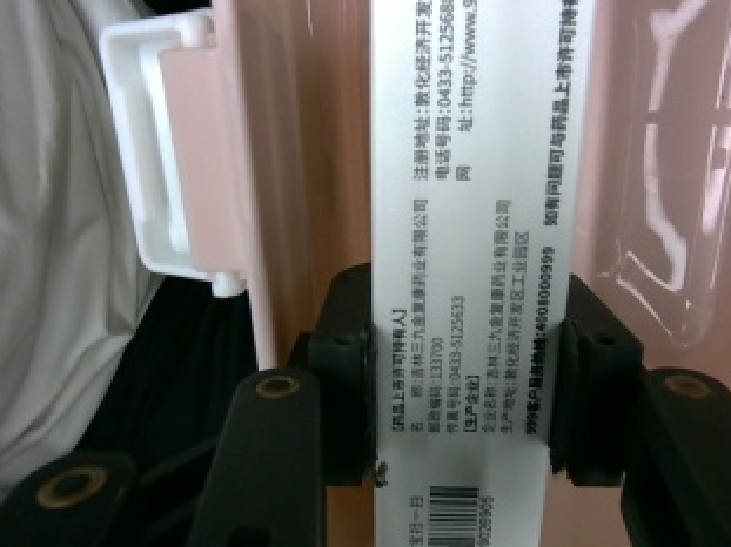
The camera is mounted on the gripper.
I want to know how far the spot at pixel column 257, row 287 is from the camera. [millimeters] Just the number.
81
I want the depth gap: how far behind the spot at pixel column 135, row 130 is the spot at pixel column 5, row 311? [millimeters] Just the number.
110
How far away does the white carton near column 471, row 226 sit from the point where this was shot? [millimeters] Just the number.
63
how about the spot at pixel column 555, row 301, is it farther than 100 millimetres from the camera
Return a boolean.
False
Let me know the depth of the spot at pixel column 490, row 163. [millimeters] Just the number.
61
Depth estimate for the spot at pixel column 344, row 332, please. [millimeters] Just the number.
70
